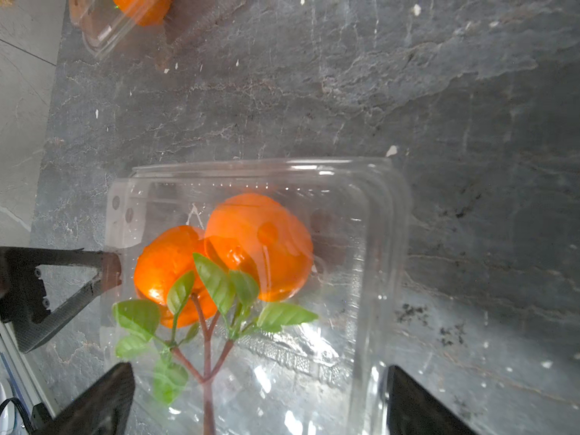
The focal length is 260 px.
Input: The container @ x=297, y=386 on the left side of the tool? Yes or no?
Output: no
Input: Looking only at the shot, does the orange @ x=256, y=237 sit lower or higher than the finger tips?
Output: higher
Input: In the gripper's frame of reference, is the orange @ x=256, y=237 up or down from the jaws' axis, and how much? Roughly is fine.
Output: up 3 centimetres
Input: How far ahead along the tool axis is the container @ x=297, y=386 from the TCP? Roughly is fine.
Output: 5 centimetres
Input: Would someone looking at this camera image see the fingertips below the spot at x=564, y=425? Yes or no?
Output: no
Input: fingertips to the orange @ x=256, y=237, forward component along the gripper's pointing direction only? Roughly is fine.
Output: 5 centimetres
